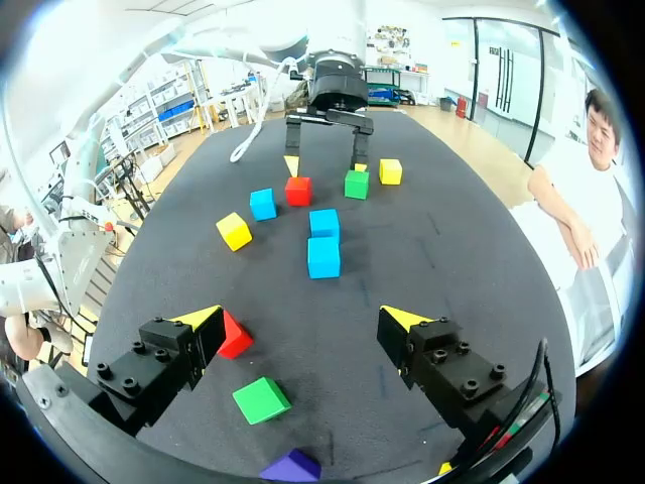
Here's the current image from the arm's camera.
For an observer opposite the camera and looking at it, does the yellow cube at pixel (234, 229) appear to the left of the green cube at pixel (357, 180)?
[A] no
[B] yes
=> [A] no
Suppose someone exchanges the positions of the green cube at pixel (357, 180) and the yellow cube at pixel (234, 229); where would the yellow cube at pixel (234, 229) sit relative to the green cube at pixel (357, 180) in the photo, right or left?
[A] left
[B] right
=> [B] right
